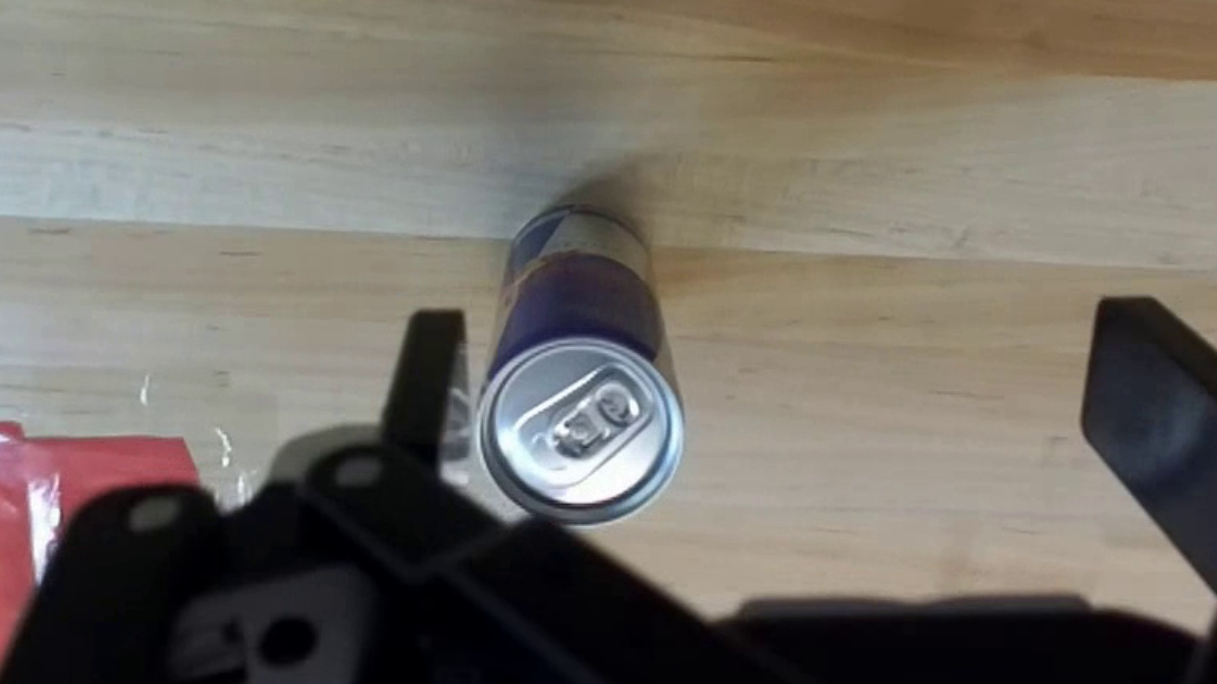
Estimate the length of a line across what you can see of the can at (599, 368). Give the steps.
True size ≈ 4.7 cm
Opposite edges: (492, 347), (674, 384)
Size in pixels = sqrt((674 - 492)^2 + (384 - 347)^2) = 186 px
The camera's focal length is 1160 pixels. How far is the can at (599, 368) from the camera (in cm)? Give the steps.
Distance from the camera = focal length * true size / size in pixels = 1160 * 4.7 / 186 = 29.3 cm
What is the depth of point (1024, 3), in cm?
38.8
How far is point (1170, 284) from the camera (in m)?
0.412
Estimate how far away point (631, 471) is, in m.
0.294
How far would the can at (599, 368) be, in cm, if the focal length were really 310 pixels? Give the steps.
Distance from the camera = focal length * true size / size in pixels = 310 * 4.7 / 186 = 7.8 cm
